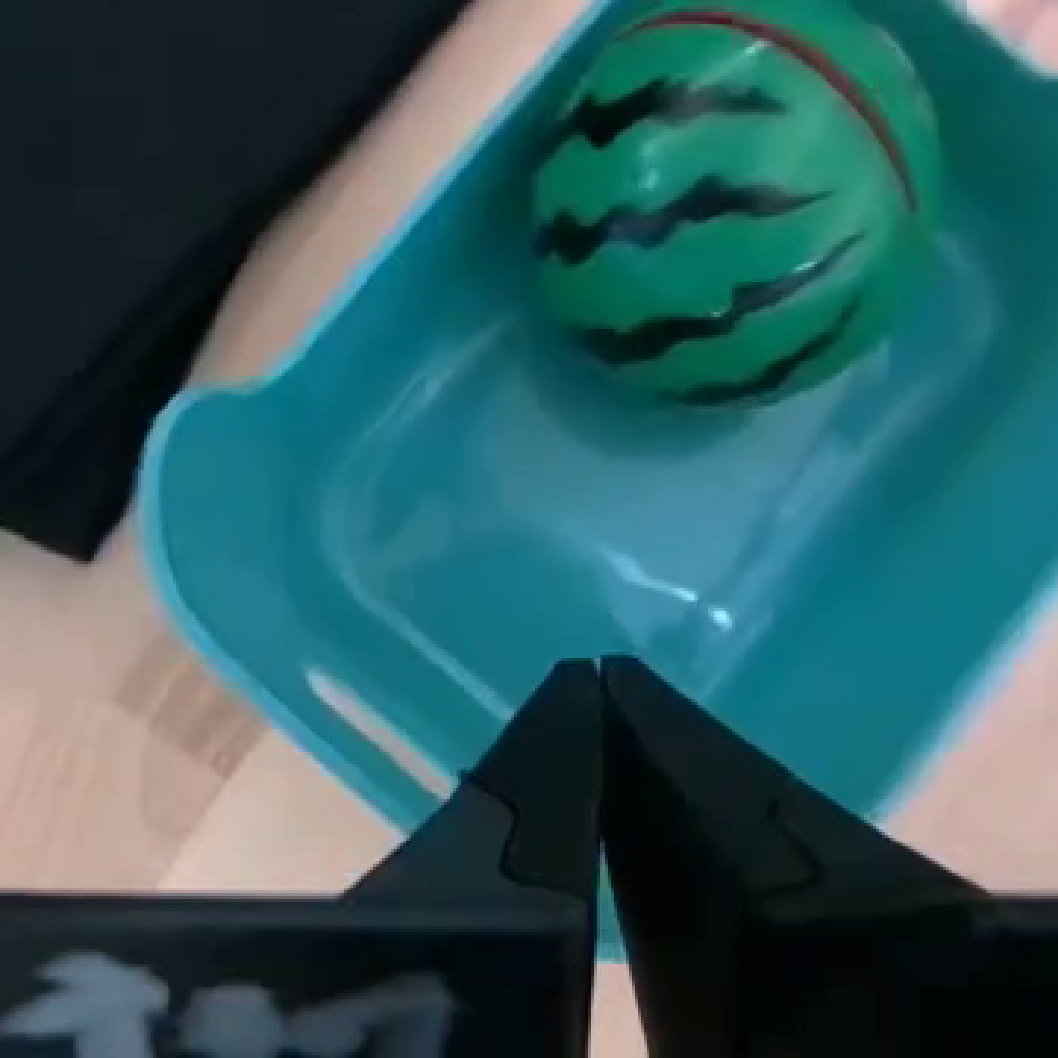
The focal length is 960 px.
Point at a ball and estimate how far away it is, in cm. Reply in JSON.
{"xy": [736, 192], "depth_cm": 12.4}
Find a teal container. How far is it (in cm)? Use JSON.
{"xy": [433, 518], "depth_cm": 17.7}
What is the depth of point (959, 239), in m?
0.180
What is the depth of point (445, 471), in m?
0.177
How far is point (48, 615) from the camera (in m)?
0.177
